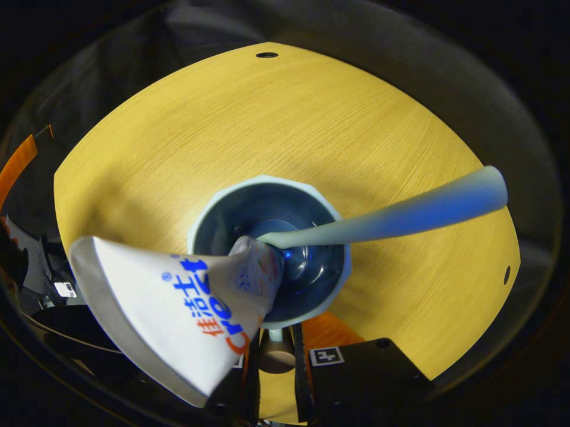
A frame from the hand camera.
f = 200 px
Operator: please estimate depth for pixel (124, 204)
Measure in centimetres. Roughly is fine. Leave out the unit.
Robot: 21
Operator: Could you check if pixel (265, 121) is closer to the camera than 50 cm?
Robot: yes
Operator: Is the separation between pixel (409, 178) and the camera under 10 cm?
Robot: no
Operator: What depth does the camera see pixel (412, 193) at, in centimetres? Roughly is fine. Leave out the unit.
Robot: 23
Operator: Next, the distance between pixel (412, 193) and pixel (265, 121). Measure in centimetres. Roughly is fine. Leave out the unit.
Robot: 24
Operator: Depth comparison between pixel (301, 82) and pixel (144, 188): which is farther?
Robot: pixel (301, 82)
